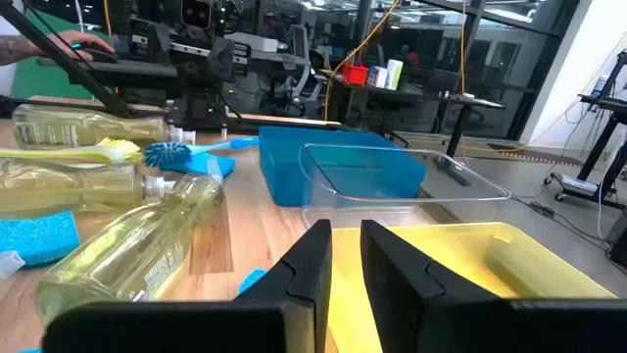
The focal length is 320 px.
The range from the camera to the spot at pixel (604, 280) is 2.1 m.
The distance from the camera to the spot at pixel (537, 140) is 4.4 m.
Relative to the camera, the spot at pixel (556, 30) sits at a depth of 4.0 m.
